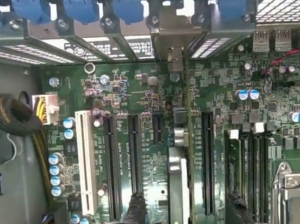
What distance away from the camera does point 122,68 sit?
0.769ft

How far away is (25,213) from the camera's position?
0.699ft

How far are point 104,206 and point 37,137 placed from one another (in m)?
0.080

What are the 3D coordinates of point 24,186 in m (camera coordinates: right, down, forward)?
(-0.094, 0.056, 0.215)

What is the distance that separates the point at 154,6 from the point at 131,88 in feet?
0.386

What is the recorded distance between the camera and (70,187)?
0.241m

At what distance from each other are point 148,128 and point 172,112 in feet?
0.082

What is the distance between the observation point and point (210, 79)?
232 millimetres

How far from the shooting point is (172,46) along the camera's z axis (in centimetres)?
15.9

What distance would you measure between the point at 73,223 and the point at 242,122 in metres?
0.168

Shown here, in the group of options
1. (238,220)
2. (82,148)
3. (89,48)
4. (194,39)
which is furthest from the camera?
(82,148)

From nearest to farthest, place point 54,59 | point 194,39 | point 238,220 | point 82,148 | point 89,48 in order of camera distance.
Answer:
point 238,220, point 194,39, point 89,48, point 54,59, point 82,148

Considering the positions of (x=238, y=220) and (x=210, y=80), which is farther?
(x=210, y=80)

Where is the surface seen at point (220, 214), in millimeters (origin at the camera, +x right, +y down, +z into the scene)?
(62, 91, 238)

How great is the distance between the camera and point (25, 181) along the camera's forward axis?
0.217m

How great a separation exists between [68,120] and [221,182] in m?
0.139

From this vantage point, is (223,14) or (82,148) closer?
(223,14)

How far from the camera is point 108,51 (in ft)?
0.586

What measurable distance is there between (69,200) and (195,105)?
134mm

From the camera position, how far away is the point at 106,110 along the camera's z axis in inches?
9.33

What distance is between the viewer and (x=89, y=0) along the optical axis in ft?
0.366

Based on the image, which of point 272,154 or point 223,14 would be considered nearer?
point 223,14

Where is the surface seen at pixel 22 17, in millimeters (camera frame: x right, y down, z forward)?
(-52, -39, 118)
